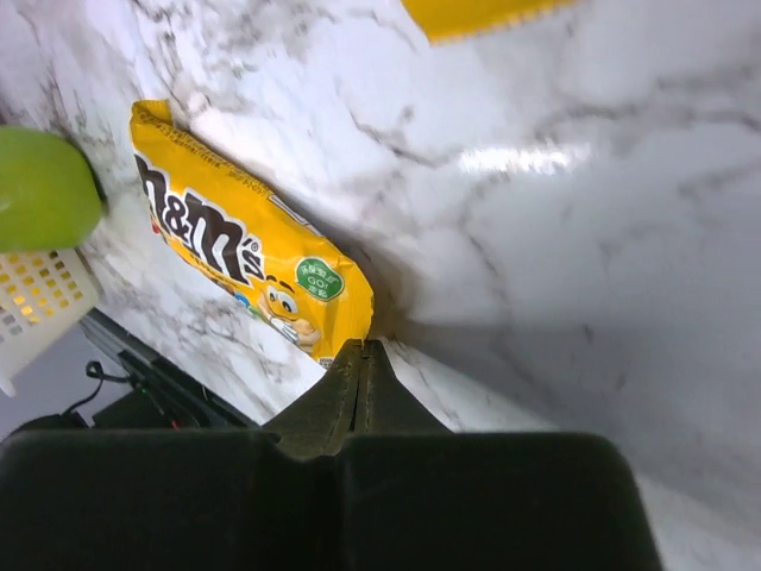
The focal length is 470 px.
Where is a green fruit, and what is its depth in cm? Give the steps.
Position in the image: (51, 208)
Edge pixels: (51, 135), (51, 249)
Size in the image = 249 - 135 = 114 px
True size ~ 6.7 cm
Depth = focal length * true size / size in the image = 470 * 6.7 / 114 = 27.6 cm
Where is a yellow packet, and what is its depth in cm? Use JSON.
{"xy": [215, 213], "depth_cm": 16.2}
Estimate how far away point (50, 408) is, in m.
0.669
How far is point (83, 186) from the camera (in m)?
0.273
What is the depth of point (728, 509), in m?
0.103
